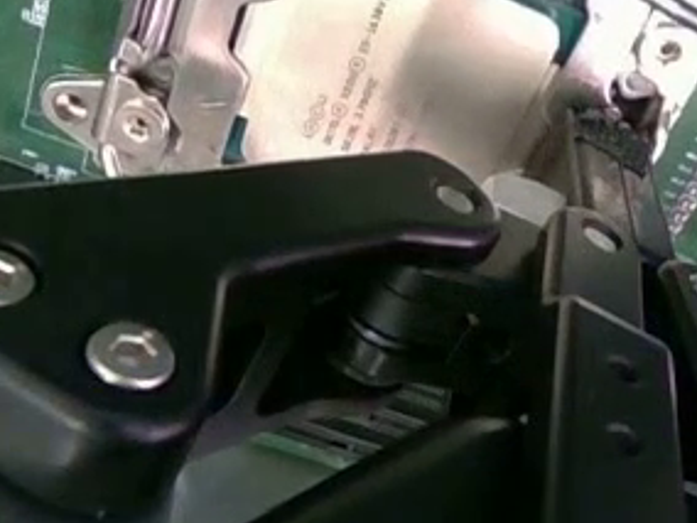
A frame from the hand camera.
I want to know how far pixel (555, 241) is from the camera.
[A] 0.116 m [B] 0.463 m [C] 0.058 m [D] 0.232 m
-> A
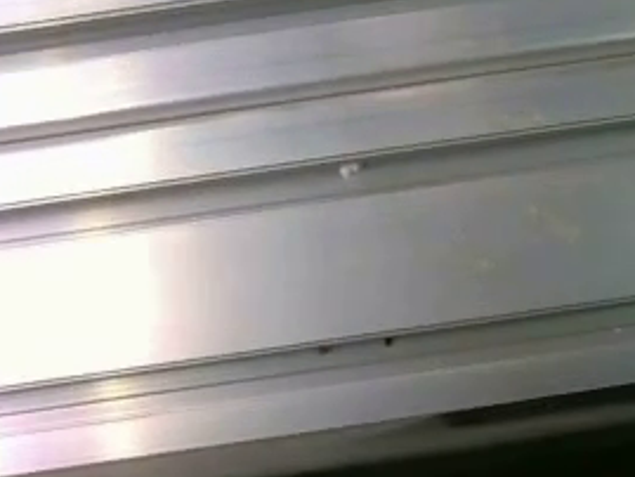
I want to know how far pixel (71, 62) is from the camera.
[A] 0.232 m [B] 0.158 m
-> A
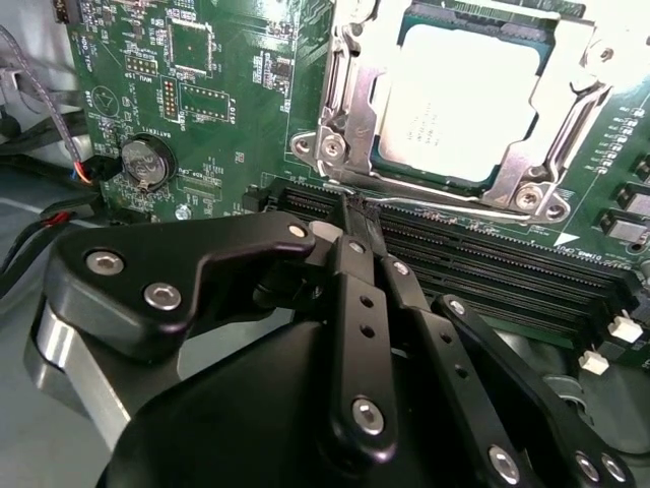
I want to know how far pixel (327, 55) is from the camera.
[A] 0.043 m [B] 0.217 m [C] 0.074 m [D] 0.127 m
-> D
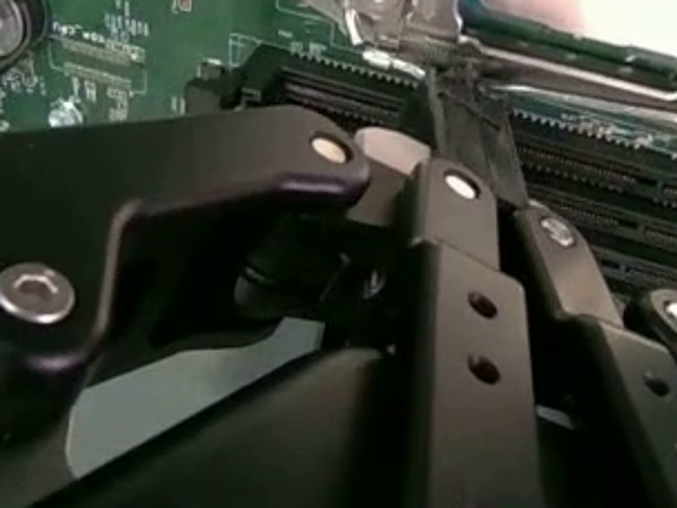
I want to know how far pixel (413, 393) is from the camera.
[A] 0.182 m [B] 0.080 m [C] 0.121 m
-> B
